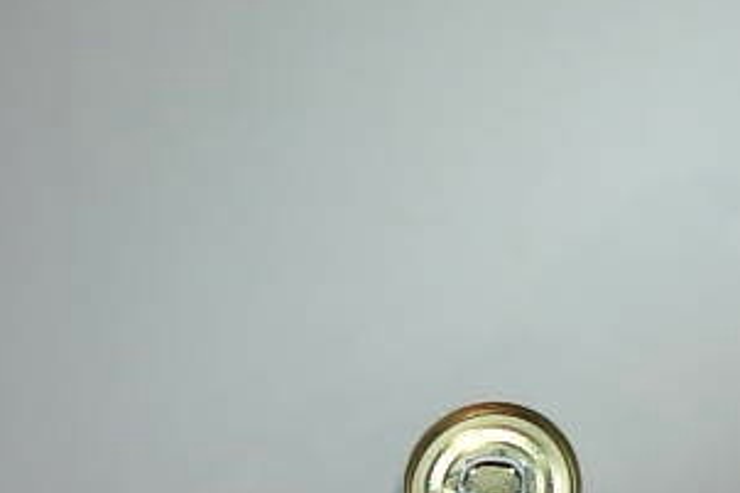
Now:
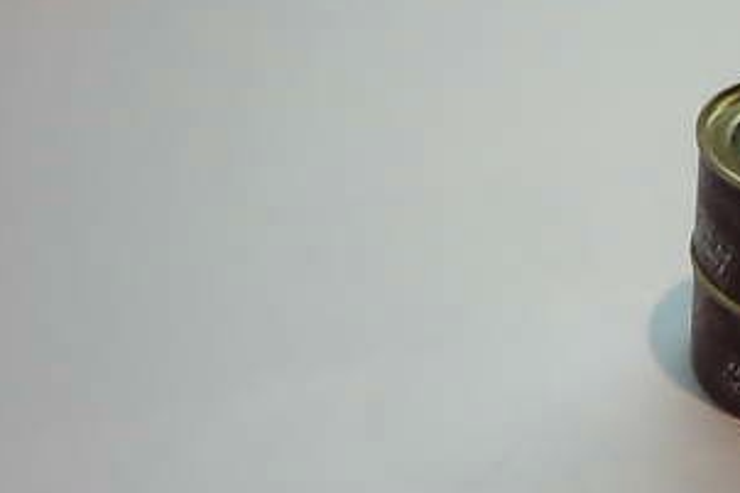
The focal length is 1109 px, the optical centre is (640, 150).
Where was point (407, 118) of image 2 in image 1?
[108, 278]
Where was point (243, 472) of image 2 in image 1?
out of view
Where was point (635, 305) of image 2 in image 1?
out of view
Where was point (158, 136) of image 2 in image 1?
out of view
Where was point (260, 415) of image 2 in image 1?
out of view
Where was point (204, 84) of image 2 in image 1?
out of view
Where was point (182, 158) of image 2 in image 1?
out of view
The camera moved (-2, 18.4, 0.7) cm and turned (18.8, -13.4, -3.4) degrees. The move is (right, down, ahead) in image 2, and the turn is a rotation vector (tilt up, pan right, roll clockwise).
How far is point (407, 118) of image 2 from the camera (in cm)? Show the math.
Same point in image 1: (108, 278)
Lens distortion: small
With the camera's turn undone = (108, 278) rotated by (-18.8, 13.4, 3.4) degrees = (352, 623)
Parallax in y = 623 - 118 = 505 px
Pixels from centre = 623 - 150 = 473 px
Depth = (focal length * move down - pixels from centre * move ahead) / parallax = (1109 * 18.4 - 473 * 0.7) / 505 = (20405.6 - 331.1) / 505 = 20074.5 / 505 = 39.8 cm
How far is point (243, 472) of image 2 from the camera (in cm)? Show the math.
Same point in image 1: out of view, so can't triangulate
Estimated depth ≈ 27.0 cm
